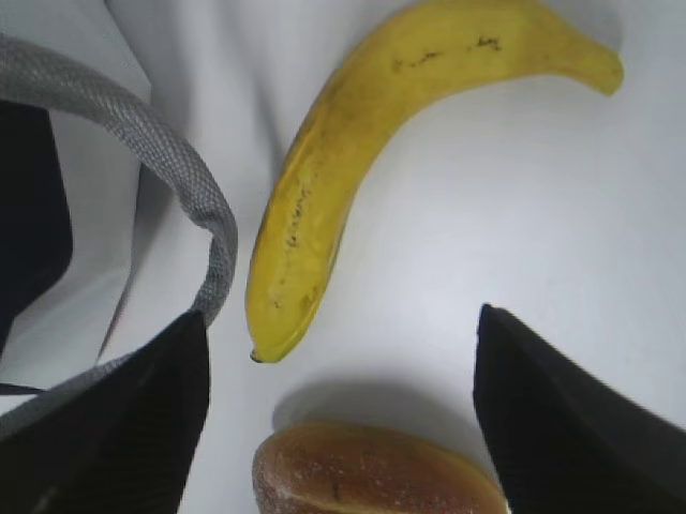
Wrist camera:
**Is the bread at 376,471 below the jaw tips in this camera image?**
Yep

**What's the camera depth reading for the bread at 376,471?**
Approximately 8.9 inches

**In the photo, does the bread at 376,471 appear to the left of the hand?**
Nope

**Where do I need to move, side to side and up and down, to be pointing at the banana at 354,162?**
Right: 0.3 inches; up: 0.6 inches

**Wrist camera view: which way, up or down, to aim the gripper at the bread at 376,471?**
Down

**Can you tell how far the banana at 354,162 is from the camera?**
Approximately 8.2 inches

